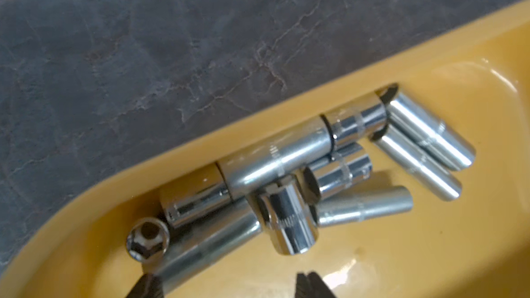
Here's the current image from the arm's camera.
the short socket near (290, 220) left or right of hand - right
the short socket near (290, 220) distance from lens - 118 mm
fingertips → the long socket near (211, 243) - 20 mm
